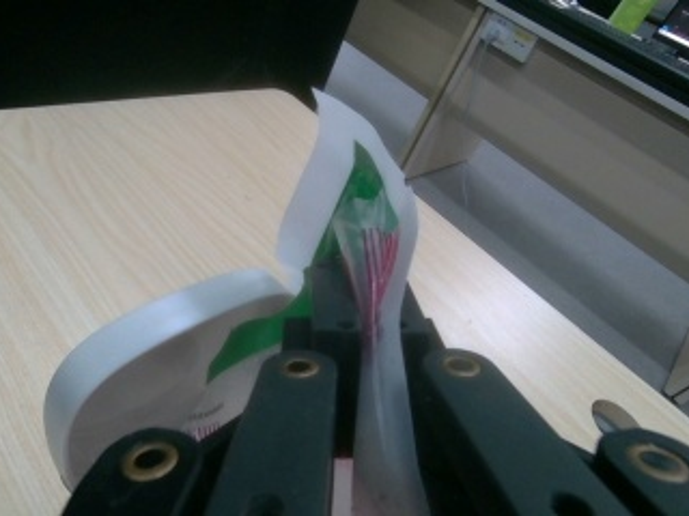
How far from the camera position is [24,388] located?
24.9 centimetres

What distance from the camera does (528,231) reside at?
211.3 cm

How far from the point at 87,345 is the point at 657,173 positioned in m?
1.727

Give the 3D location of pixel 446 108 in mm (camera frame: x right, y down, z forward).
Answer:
(378, -560, 1783)

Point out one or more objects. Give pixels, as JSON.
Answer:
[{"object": "clear sachet", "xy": [375, 263]}]

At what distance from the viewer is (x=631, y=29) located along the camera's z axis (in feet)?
5.667

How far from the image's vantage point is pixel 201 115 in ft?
1.711

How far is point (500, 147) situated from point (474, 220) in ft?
1.185

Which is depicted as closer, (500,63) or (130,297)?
(130,297)

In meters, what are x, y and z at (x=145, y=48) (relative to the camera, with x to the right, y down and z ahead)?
(-0.379, -0.400, 0.859)

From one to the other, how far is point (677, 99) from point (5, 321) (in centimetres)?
130.1

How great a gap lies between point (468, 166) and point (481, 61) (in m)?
0.760

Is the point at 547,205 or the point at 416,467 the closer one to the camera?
the point at 416,467

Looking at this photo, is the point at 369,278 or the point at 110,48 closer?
the point at 369,278

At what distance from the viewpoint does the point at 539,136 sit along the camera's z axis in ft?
5.364

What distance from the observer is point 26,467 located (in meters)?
0.224

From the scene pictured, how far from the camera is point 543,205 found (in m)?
2.357

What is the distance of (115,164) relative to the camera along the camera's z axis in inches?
16.11
